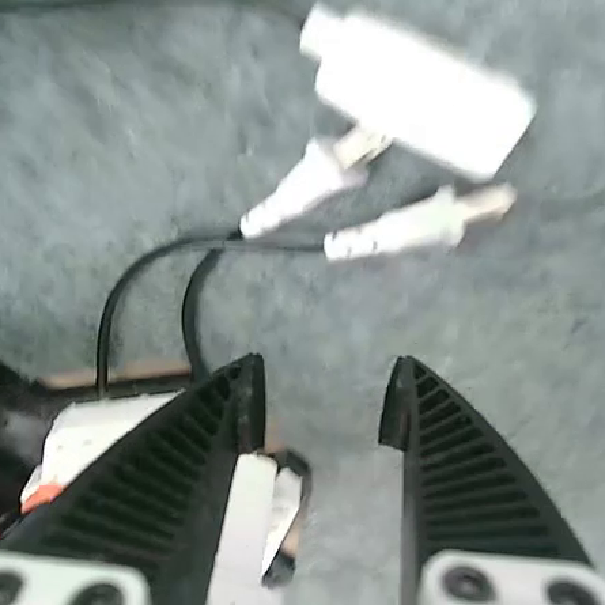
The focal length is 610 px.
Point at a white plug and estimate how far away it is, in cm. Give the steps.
Location: (434, 220)
Opposite edges: (344, 259), (512, 190)
Apparent size = √((512 − 344)² + (259 − 190)²) = 182 px
Physical size ≈ 5.4 cm
Distance = focal length × physical size / apparent size = 610 × 5.4 / 182 = 18.1 cm
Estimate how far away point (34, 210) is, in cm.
19.1
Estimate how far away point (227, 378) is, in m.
0.121
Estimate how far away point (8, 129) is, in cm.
17.8
